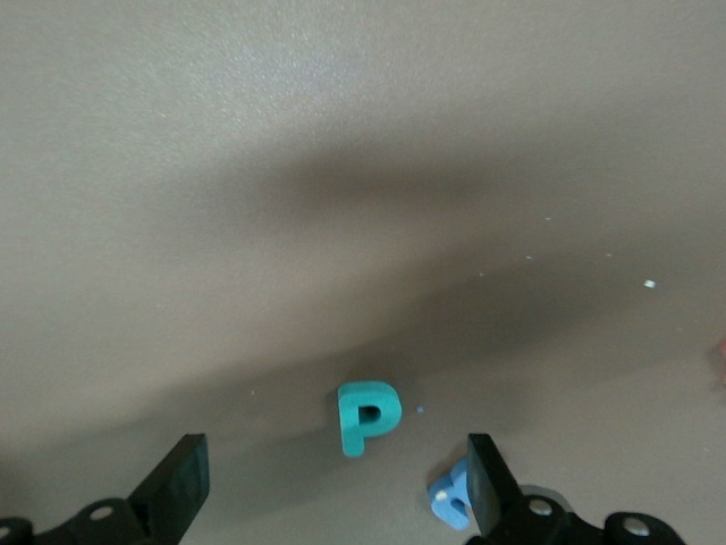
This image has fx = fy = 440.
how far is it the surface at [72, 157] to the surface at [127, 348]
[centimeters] 7.3 cm
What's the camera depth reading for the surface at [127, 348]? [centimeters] 17.1 cm
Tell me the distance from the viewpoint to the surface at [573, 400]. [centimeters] 19.2 cm
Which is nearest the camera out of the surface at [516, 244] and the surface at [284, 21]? the surface at [284, 21]
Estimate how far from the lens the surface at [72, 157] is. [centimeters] 14.9 cm
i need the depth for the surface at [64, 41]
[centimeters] 13.8 cm
